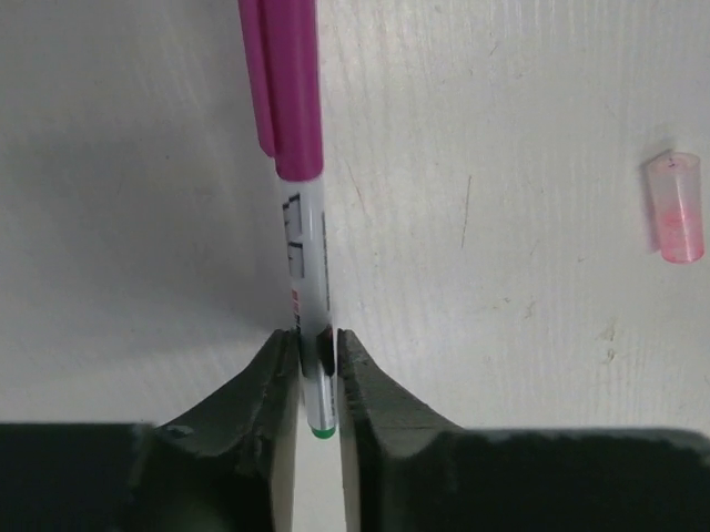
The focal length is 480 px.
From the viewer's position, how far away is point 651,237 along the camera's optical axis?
0.582 ft

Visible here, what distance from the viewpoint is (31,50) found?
0.334ft

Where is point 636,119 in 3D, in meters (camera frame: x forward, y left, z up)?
(0.152, -0.085, 0.045)

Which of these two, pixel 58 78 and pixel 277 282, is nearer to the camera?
pixel 58 78

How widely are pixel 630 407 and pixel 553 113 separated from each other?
152 millimetres

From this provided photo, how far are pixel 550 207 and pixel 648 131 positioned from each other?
3.7 cm

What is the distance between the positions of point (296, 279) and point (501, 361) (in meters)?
0.103

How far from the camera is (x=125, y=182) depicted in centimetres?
12.0

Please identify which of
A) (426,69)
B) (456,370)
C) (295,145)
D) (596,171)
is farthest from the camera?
(456,370)

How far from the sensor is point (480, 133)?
14.0 cm

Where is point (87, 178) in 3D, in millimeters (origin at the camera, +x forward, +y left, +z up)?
(117, 68, 22)

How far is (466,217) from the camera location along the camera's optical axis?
0.501 feet

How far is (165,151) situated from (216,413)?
0.071m

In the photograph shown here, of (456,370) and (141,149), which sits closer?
(141,149)

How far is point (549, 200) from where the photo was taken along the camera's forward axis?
0.518 ft

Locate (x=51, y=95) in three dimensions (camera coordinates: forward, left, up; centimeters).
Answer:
(10.7, 7.1, 4.0)

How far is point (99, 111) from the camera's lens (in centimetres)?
11.1

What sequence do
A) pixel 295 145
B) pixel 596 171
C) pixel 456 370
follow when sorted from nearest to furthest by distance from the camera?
pixel 295 145, pixel 596 171, pixel 456 370

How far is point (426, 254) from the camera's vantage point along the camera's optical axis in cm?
15.5

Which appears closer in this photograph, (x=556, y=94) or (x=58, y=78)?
(x=58, y=78)

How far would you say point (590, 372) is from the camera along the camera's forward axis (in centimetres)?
20.5

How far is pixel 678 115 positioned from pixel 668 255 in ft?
0.157
